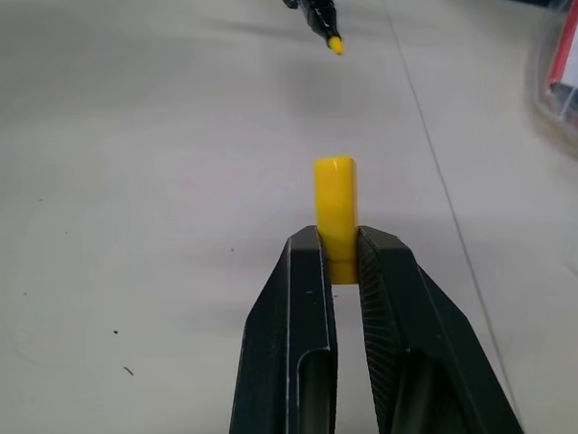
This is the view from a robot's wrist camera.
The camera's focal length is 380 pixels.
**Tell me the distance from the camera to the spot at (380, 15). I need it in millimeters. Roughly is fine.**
403

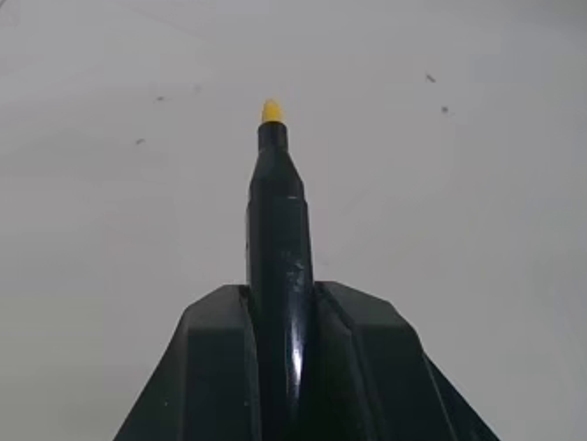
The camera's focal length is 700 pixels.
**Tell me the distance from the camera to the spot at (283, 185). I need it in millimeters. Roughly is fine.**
101

